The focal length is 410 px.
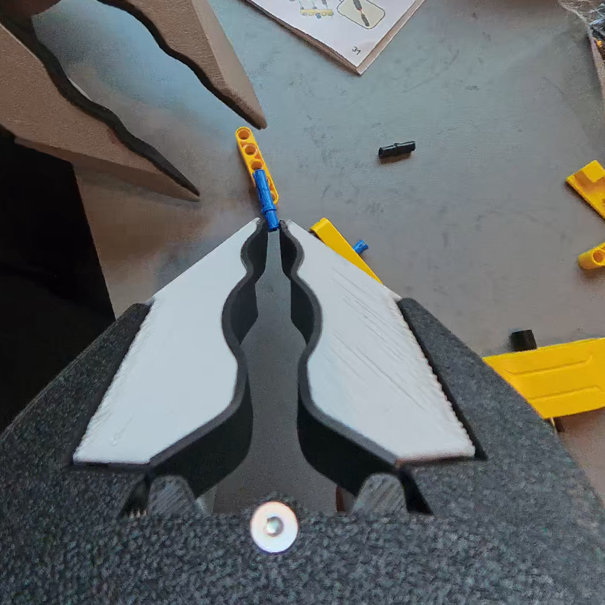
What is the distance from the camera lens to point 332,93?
7.45 inches

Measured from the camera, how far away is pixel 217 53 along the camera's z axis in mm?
126

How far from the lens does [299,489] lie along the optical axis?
16.3cm

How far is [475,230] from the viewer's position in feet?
0.606

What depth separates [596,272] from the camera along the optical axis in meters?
0.186

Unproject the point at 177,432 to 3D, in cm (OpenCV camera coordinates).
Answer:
(-2.1, 2.1, 6.8)

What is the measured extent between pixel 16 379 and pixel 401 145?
0.254 metres

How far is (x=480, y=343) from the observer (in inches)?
6.99

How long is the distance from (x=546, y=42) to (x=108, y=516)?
26.3 cm

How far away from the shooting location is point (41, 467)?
0.204 ft

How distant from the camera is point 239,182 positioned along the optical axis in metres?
0.179

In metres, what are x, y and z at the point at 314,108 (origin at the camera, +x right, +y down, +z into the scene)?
(0.005, -0.093, 0.187)

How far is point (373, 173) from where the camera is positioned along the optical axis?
185 millimetres

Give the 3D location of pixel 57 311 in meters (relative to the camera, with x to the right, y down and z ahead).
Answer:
(-0.174, 0.005, 0.280)

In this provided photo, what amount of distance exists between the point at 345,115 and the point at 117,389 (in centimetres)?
16.4
